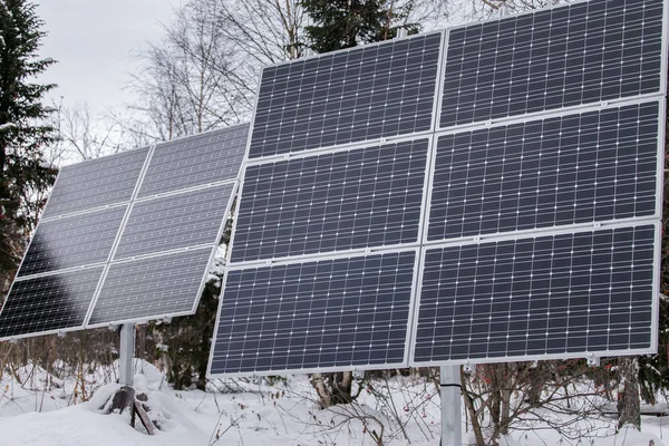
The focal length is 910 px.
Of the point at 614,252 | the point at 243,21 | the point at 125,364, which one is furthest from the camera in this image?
the point at 243,21

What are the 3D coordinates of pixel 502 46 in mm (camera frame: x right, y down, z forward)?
(1795, -1890, 9688)

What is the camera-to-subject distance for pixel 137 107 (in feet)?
92.6

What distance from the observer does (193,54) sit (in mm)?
25047

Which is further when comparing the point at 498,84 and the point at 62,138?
the point at 62,138

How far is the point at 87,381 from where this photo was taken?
15.3 metres

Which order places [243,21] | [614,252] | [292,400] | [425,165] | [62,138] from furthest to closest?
[62,138] > [243,21] > [292,400] > [425,165] > [614,252]

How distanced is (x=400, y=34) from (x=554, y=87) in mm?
2182

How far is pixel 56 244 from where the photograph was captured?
13.7 meters

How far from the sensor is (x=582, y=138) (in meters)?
8.62

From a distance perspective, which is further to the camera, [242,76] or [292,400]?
[242,76]

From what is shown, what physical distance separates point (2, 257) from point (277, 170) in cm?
1479

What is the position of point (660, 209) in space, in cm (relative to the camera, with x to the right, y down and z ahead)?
(281, -12, 780)

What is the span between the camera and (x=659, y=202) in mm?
7832

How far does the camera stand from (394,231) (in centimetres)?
920

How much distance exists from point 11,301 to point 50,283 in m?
0.68

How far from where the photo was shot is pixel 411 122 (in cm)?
977

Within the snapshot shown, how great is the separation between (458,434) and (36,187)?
20979 mm

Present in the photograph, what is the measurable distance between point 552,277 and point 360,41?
11.6 meters

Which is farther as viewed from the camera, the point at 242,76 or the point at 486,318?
the point at 242,76

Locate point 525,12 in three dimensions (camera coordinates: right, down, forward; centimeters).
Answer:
(204, -224, 966)

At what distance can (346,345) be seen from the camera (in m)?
8.80

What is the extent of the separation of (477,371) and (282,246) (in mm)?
4267
